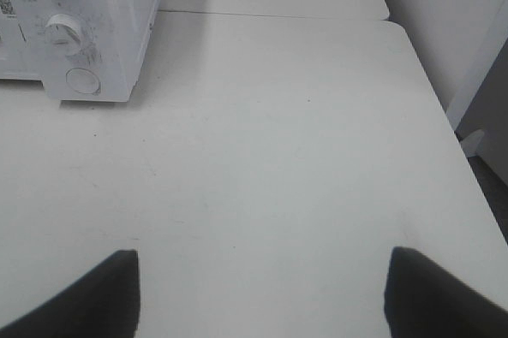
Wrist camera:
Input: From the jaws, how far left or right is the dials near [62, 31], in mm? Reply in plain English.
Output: 191 mm left, roughly.
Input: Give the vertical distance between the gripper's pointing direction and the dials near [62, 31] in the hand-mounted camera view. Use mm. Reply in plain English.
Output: Just 46 mm up.
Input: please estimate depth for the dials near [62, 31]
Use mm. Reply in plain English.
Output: 427 mm or so.
